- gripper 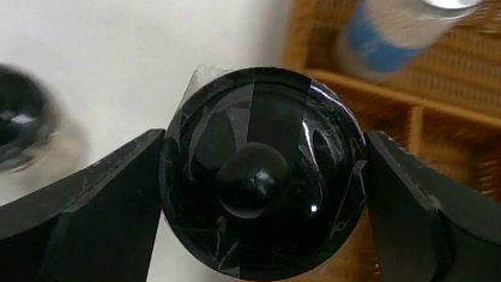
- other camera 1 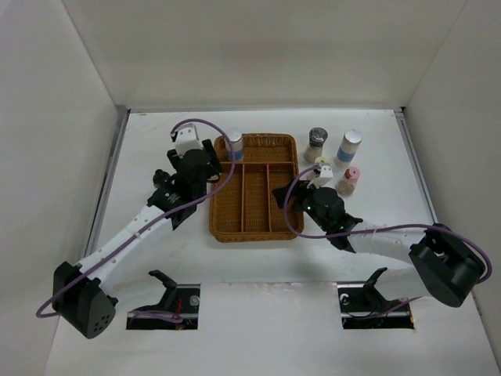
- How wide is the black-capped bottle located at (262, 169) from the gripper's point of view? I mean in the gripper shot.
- around 5.5 cm
